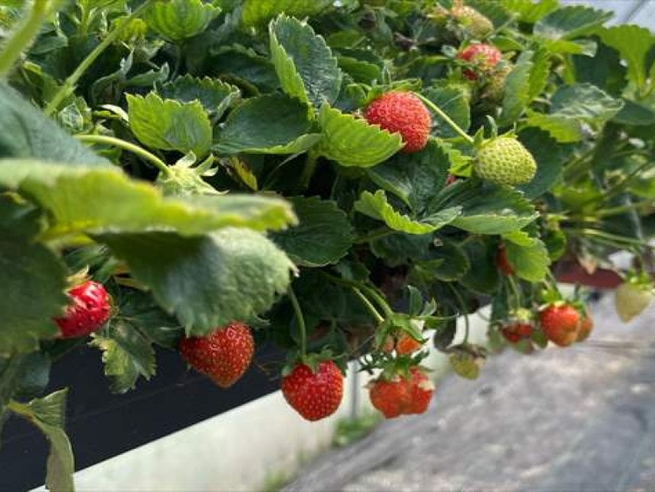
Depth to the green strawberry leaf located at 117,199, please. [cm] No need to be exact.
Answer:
34cm
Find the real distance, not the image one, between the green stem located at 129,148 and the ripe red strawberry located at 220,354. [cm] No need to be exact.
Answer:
12cm
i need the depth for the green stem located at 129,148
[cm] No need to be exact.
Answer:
46cm
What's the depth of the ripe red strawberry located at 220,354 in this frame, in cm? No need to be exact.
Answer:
54cm
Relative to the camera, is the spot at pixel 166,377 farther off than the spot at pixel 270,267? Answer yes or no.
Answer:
yes
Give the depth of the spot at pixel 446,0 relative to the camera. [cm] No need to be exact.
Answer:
73cm
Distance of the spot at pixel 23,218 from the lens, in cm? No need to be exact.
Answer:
37cm
